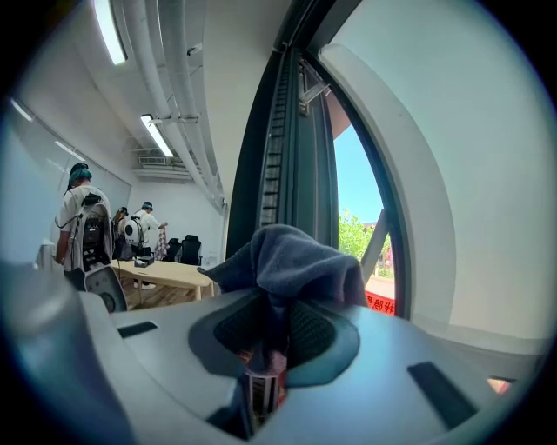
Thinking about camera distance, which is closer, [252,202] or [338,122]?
[252,202]

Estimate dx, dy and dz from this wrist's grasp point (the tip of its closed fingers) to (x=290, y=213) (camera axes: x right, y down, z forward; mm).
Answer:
(17, -62, 16)

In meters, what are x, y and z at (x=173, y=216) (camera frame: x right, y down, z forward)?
(-2.866, -0.153, 2.980)

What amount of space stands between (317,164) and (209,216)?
3.645 m

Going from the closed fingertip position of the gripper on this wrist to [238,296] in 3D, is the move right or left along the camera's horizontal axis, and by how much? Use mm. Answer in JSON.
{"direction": "left", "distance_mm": 21}

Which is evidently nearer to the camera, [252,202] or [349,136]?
[252,202]

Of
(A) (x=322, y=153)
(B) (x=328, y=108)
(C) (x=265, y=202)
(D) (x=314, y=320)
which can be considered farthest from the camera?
(B) (x=328, y=108)

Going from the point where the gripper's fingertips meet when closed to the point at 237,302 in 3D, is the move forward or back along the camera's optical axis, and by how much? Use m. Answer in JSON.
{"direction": "back", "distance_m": 0.032}

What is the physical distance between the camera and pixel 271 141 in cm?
13.7

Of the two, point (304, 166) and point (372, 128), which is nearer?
point (304, 166)

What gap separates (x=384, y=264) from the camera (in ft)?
0.672

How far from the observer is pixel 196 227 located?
313.1 cm

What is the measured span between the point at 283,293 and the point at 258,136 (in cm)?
18.1

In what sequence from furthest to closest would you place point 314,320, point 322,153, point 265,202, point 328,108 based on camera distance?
point 328,108
point 322,153
point 265,202
point 314,320

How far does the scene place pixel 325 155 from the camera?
7.47 inches

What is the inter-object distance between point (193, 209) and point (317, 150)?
3829 millimetres

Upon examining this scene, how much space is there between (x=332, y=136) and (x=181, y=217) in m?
3.940

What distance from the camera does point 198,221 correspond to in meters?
3.171

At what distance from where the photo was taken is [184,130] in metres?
0.819

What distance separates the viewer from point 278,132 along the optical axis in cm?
14.0

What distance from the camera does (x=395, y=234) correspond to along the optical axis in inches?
7.35

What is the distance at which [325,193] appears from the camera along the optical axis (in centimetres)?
18.0

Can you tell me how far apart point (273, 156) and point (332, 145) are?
13.9cm

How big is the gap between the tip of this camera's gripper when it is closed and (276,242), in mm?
37

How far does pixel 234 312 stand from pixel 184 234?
3864mm

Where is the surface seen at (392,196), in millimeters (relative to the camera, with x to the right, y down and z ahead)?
(195, -45, 186)

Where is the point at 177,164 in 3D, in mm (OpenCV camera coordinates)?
(-2659, -1500, 2729)
